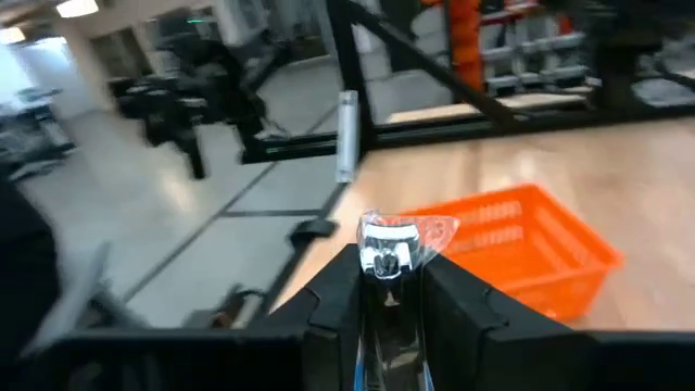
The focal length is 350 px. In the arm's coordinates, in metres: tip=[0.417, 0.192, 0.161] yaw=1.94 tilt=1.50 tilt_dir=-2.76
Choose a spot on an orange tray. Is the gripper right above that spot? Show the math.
Orange tray: pixel (522, 243)
Where the gripper would land: (382, 258)
Offset right in the picture ≈ 0.112 m
Offset up in the picture ≈ 0.180 m
Picture right, in the arm's axes = (cos(yaw), sin(yaw)) = (cos(1.94), sin(1.94)) = (-0.361, 0.933)
Picture up, in the arm's axes = (-sin(yaw), cos(yaw)) = (-0.933, -0.361)
Move = offset right · picture right + offset up · picture up = 0.112 · (-0.361, 0.933) + 0.180 · (-0.933, -0.361) = (-0.208, 0.040) m
Target = tip + move = (0.417, 0.192) + (-0.208, 0.040) = (0.209, 0.232) m
Distance to move = √((-0.208)² + 0.040²) = 0.212 m
Lined up (within 0.02 m)? 0.212 ≥ 0.02, so no
